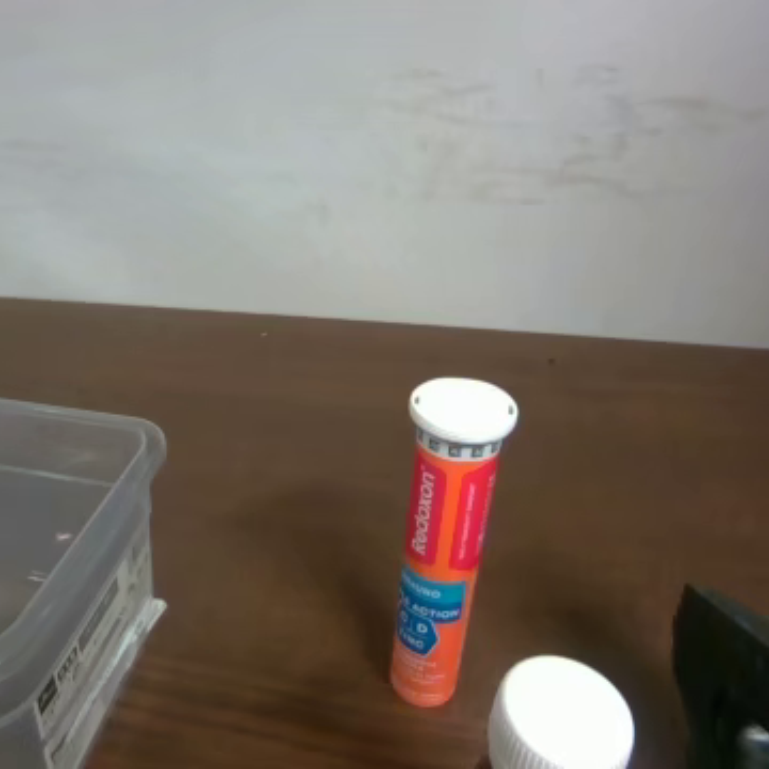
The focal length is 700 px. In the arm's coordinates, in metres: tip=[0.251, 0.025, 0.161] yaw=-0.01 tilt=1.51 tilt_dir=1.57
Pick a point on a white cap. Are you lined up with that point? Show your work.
White cap: at (558, 716)
Spot straight below the gripper: below the image
Error right in the image ≈ 0.060 m
Error up in the image ≈ 0.032 m
Image right, in the arm's axes = (cos(yaw), sin(yaw)) = (cos(-0.01), sin(-0.01)) = (1.000, -0.010)
Image up, in the arm's axes = (-sin(yaw), cos(yaw)) = (0.010, 1.000)
Move = error right × image right + error up × image up = 0.060 × (1.000, -0.010) + 0.032 × (0.010, 1.000) = (0.060, 0.031) m
Goal = tip + move = (0.251, 0.025) + (0.060, 0.031) = (0.311, 0.056) m
Distance to move = √(0.060² + 0.031²) = 0.068 m
Lined up (within 0.02 m)? 0.068 ≥ 0.02, so no
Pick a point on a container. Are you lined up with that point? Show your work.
Container: at (464, 413)
Spot straight below the gripper: below the image
Error right in the image ≈ 0.056 m
Error up in the image ≈ 0.123 m
Image right, in the arm's axes = (cos(yaw), sin(yaw)) = (cos(-0.01), sin(-0.01)) = (1.000, -0.010)
Image up, in the arm's axes = (-sin(yaw), cos(yaw)) = (0.010, 1.000)
Move = error right × image right + error up × image up = 0.056 × (1.000, -0.010) + 0.123 × (0.010, 1.000) = (0.057, 0.122) m
Goal = tip + move = (0.251, 0.025) + (0.057, 0.122) = (0.308, 0.147) m
Distance to move = √(0.057² + 0.122²) = 0.135 m
Lined up (within 0.02 m)? 0.135 ≥ 0.02, so no
